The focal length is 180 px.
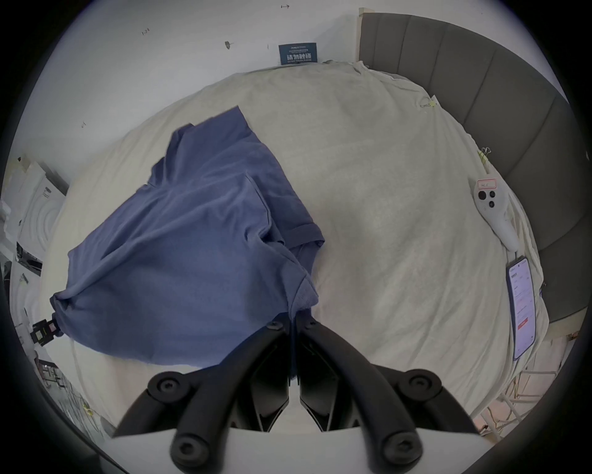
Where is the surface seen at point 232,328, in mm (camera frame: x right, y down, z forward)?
(-64, 90, 151)

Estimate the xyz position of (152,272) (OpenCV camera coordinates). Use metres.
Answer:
(-0.188, 0.045, 0.176)

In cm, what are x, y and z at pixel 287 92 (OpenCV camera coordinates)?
(-2.1, -35.0, 33.1)

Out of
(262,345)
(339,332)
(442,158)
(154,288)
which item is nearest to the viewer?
(262,345)

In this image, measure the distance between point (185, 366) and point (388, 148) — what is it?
15.50 inches

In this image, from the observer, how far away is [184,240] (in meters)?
0.18

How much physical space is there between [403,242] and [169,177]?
0.34 m

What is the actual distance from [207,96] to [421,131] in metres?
0.64

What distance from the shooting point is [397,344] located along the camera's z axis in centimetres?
13.4

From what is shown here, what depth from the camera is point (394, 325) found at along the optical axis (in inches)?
5.57

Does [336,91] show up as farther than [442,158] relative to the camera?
Yes

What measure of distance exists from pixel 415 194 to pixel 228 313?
0.846 feet

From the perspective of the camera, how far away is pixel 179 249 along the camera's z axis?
182mm

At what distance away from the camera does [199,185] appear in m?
0.21

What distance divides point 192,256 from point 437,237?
0.29 meters

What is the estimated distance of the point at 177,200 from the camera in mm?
203

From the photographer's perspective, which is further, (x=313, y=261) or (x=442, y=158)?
(x=442, y=158)

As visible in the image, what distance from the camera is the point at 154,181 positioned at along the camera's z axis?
0.23m

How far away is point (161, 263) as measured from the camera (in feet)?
0.59

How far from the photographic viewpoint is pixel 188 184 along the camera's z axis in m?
0.21

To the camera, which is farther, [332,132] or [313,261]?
[332,132]

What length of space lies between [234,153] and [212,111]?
0.851 ft

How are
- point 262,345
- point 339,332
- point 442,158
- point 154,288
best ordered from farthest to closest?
point 442,158 → point 154,288 → point 339,332 → point 262,345
